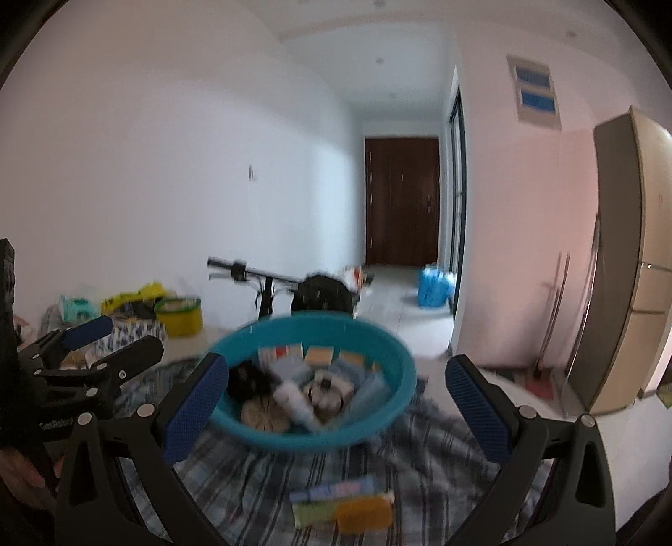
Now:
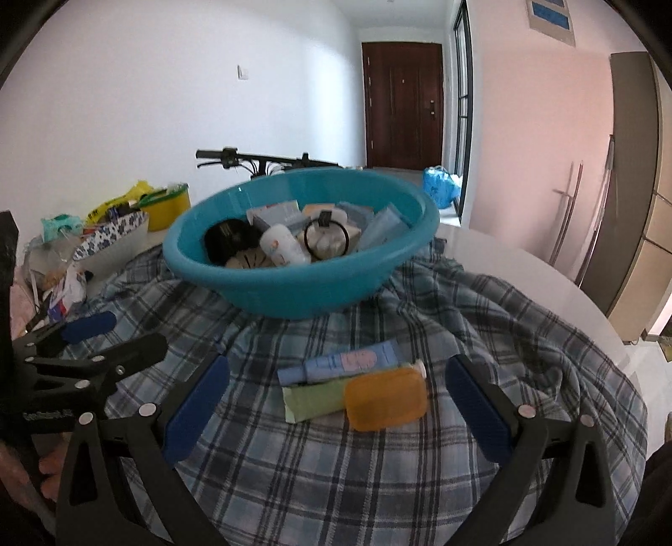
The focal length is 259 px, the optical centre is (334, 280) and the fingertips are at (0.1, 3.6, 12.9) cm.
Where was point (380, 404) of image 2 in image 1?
[360, 518]
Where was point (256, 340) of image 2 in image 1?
[271, 468]
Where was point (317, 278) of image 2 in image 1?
[319, 445]
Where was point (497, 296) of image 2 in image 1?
[462, 433]
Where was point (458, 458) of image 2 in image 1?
out of view
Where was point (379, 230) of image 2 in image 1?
[368, 392]
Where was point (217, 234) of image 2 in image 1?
[236, 376]
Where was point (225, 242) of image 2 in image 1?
[243, 385]
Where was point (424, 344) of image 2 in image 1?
[395, 478]
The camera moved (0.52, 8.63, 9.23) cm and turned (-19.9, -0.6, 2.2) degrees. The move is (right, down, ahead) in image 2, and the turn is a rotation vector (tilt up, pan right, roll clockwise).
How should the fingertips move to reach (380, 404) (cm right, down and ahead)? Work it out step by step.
Match in image 1: (360, 518)
Lens distortion: too large to triangulate
Depth by eye ≈ 16.5 cm
Right of the camera ≈ 3.2 cm
Down from the camera ≈ 8.7 cm
From the fingertips = (right, down, depth) − fingertips = (3.2, 8.7, 16.5) − (0.1, 3.6, 12.9) = (3.1, 5.1, 3.6) cm
Between the fingers? no
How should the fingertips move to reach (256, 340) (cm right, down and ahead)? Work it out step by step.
Match in image 1: (271, 468)
Lens distortion: too large to triangulate
Depth by eye ≈ 25.0 cm
Right of the camera ≈ -7.9 cm
Down from the camera ≈ 6.1 cm
From the fingertips = (right, down, depth) − fingertips = (-7.9, 6.1, 25.0) − (0.1, 3.6, 12.9) = (-8.0, 2.5, 12.1) cm
Between the fingers? no
